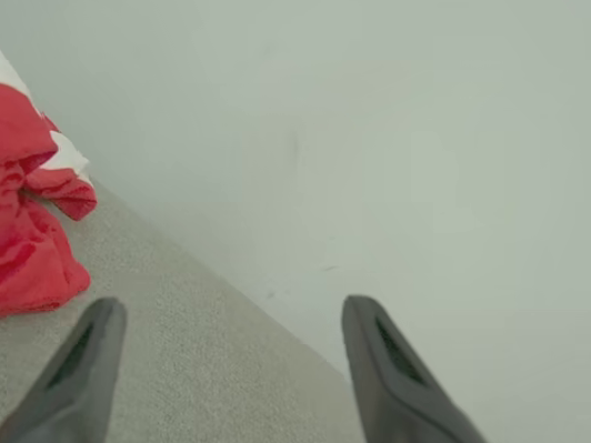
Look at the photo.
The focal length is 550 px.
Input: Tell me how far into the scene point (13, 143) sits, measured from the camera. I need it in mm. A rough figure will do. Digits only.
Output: 182
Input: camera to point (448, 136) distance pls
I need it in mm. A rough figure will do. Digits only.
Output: 677
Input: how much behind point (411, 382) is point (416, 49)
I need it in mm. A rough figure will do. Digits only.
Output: 541
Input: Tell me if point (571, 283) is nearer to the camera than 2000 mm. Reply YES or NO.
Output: YES
